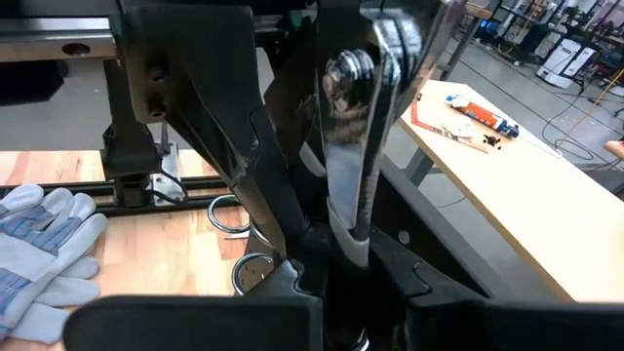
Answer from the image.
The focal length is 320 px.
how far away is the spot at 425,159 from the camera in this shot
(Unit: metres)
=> approx. 1.477 metres
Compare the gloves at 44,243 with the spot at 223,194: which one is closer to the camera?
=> the gloves at 44,243
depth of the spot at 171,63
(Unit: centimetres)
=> approx. 8.2 centimetres
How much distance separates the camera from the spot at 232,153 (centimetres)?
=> approx. 9.2 centimetres
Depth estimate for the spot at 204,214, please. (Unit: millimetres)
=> approx. 610 millimetres
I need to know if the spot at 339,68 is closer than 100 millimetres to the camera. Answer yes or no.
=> yes
